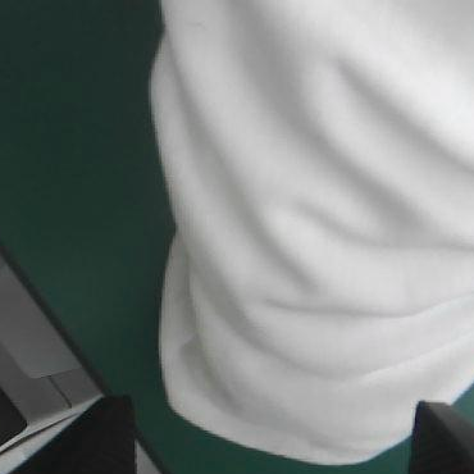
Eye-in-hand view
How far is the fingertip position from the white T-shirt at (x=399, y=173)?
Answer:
5.6 cm
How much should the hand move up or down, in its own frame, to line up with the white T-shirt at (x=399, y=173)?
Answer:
up 5.1 cm
